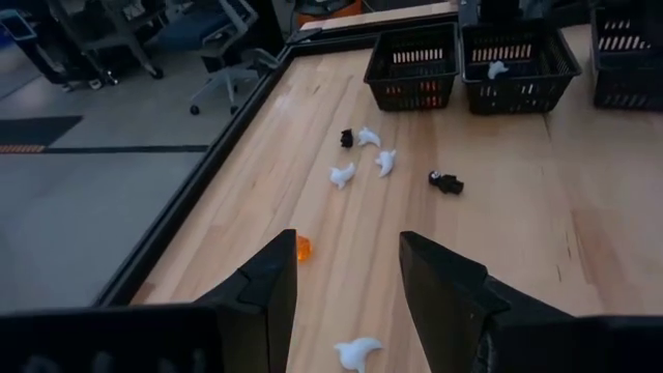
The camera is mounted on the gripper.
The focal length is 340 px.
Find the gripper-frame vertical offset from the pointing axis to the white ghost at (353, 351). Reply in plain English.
Target offset 13.5 cm down.

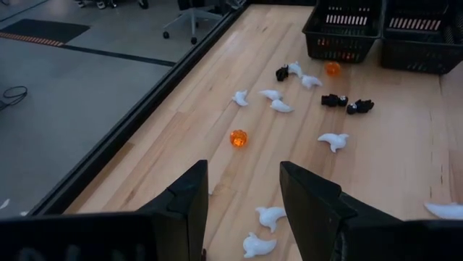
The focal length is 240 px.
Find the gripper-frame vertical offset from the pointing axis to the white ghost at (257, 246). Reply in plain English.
Target offset 12.0 cm down.

